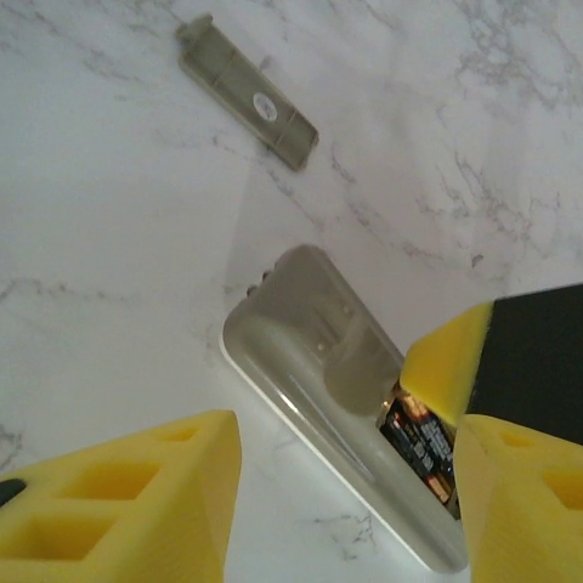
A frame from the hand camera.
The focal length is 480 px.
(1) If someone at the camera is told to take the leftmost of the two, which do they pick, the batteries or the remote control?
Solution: The remote control.
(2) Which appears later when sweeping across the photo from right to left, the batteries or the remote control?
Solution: The remote control.
